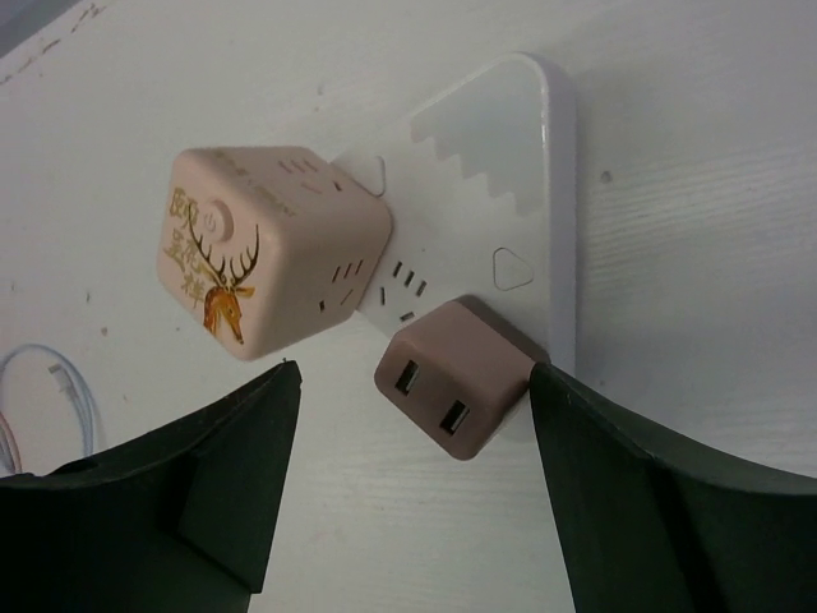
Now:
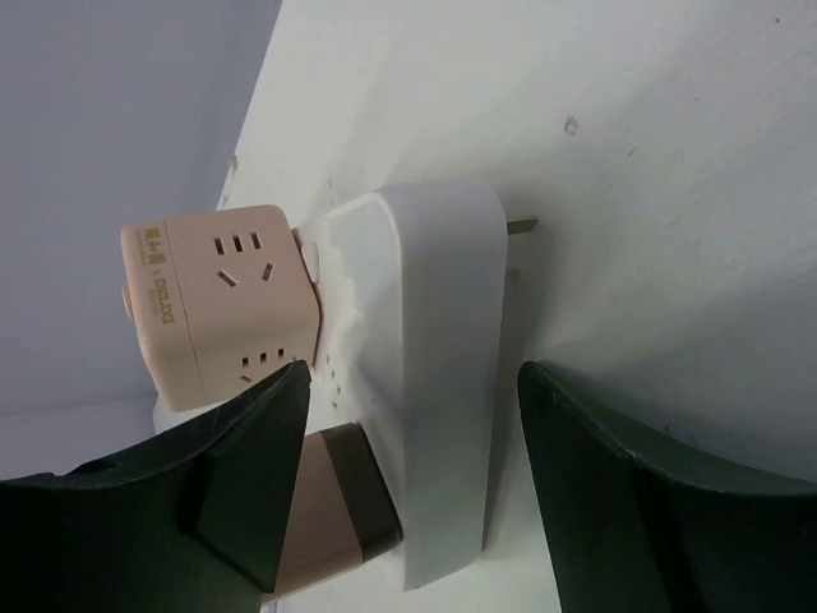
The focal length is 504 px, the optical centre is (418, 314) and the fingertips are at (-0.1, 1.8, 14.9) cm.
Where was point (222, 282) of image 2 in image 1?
[309, 191]
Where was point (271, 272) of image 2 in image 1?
[340, 186]
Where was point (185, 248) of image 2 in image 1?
[258, 167]
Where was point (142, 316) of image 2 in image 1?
[261, 213]
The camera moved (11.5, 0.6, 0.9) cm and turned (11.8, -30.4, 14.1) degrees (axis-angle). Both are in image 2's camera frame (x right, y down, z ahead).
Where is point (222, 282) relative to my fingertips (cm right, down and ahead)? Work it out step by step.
In image 1: (309, 191)
Lens distortion: small
With the camera's turn undone = (309, 191) rotated by (-11.8, 30.4, -14.1) degrees = (567, 294)
Parallax in x = 567 - 222 = 345 px
Pixels from centre = 567 - 418 = 149 px
Depth = (focal length * move right - pixels from centre * move ahead) / parallax = (504 * 11.5 - 149 * 0.9) / 345 = (5796 - 134.1) / 345 = 5661.9 / 345 = 16.4 cm
Right of the camera = (x - centre x) * depth / focal length = (222 - 418) * 16.4 / 504 = -6.4 cm
Down from the camera = (y - centre y) * depth / focal length = (282 - 314) * 16.4 / 504 = -1.0 cm
From the fingertips = (right, down, depth) - fingertips = (-6.4, -1.0, 16.4) - (-0.1, 1.8, 14.9) = (-6.3, -2.8, 1.5) cm
Between the fingers? no
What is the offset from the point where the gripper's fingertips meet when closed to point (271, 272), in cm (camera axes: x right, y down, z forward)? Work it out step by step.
In image 1: (340, 186)
Lens distortion: small
With the camera's turn undone = (340, 186) rotated by (-11.8, 30.4, -14.1) degrees = (596, 279)
Parallax in x = 596 - 271 = 325 px
Pixels from centre = 596 - 418 = 178 px
Depth = (focal length * move right - pixels from centre * move ahead) / parallax = (504 * 11.5 - 178 * 0.9) / 325 = (5796 - 160.2) / 325 = 5635.8 / 325 = 17.3 cm
Right of the camera = (x - centre x) * depth / focal length = (271 - 418) * 17.3 / 504 = -5.0 cm
Down from the camera = (y - centre y) * depth / focal length = (272 - 314) * 17.3 / 504 = -1.4 cm
From the fingertips = (right, down, depth) - fingertips = (-5.0, -1.4, 17.3) - (-0.1, 1.8, 14.9) = (-4.9, -3.2, 2.4) cm
Between the fingers? no
